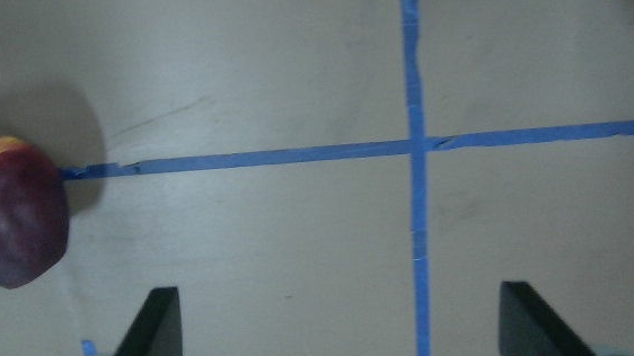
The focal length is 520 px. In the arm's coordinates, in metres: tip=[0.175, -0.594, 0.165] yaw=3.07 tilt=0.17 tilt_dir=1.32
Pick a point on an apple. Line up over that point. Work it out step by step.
Apple: pixel (0, 203)
Where the gripper would land: (325, 126)
Error right in the picture ≈ -0.176 m
Error up in the picture ≈ -0.023 m
Picture right, in the arm's axes = (cos(yaw), sin(yaw)) = (cos(3.07), sin(3.07)) = (-0.997, 0.072)
Picture up, in the arm's axes = (-sin(yaw), cos(yaw)) = (-0.072, -0.997)
Move = error right × picture right + error up × picture up = -0.176 × (-0.997, 0.072) + (-0.023) × (-0.072, -0.997) = (0.177, 0.010) m
Goal = tip + move = (0.175, -0.594) + (0.177, 0.010) = (0.352, -0.584) m
Length of the move = √(0.177² + 0.010²) = 0.177 m
Lined up to begin with (within 0.02 m)? 0.177 ≥ 0.02, so no
